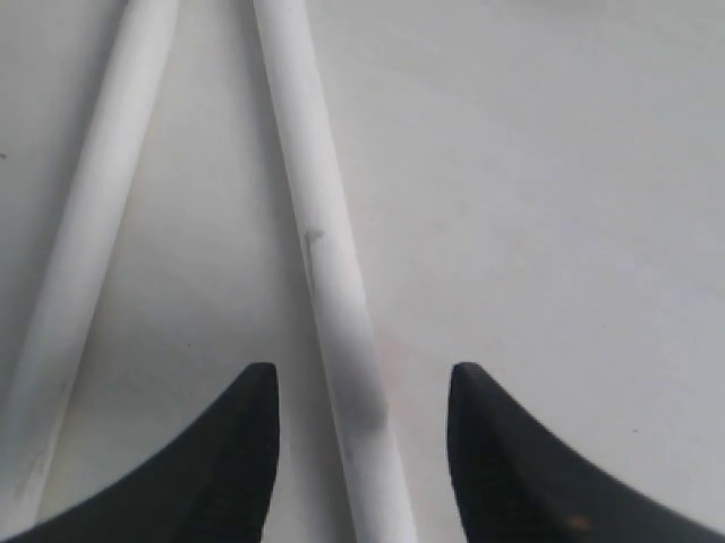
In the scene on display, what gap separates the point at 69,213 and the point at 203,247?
40 millimetres

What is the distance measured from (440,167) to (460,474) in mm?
82

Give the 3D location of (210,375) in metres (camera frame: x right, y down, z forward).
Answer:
(-0.040, 0.034, 0.150)

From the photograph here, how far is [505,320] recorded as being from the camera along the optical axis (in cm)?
14.8

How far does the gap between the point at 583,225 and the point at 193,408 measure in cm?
11.5

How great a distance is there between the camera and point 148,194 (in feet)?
0.52

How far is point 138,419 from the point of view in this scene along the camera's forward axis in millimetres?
149

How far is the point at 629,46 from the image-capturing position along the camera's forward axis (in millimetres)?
159

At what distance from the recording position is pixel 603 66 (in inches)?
6.24

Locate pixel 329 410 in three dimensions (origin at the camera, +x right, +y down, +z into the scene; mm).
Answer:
(-8, 42, 147)

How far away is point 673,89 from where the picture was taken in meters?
0.16

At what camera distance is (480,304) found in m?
0.15

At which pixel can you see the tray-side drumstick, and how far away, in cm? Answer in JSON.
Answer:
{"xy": [330, 283], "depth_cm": 15.2}

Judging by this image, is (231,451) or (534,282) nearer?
(231,451)

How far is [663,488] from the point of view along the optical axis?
0.456 ft

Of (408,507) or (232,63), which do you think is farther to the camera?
(232,63)

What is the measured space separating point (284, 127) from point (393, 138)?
31 millimetres
